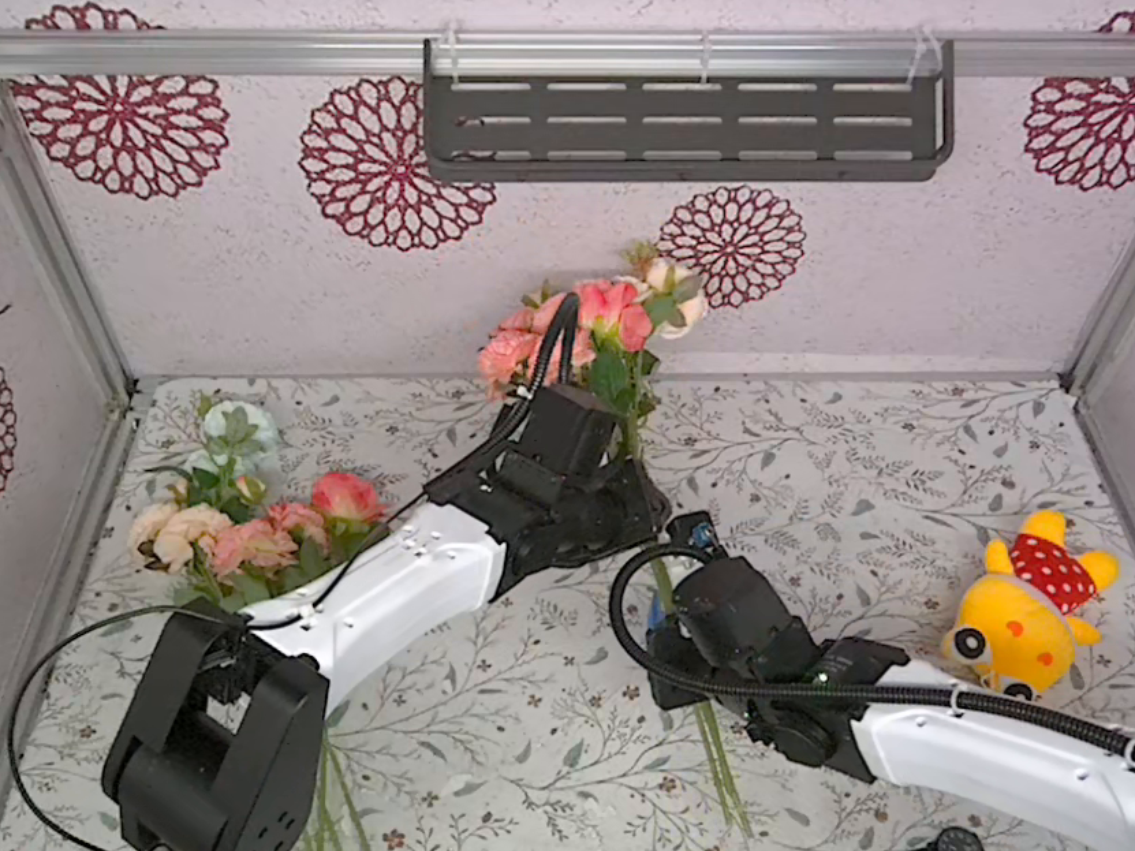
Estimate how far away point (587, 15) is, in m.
0.94
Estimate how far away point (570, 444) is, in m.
0.71
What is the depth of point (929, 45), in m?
0.93
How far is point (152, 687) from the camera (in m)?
0.52
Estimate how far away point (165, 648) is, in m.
0.52
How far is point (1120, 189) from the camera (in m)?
1.08
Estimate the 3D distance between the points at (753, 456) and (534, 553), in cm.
54.7
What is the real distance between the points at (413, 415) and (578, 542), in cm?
48.2
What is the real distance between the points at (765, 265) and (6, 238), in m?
0.82
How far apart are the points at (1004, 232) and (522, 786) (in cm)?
79.3
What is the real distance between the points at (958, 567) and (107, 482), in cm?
94.9
